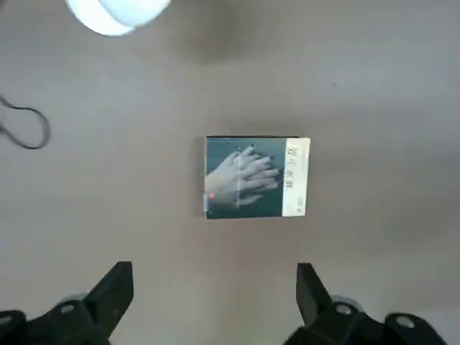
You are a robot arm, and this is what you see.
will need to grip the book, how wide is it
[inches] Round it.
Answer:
About 8 in.
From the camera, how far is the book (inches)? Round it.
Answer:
About 22 in.
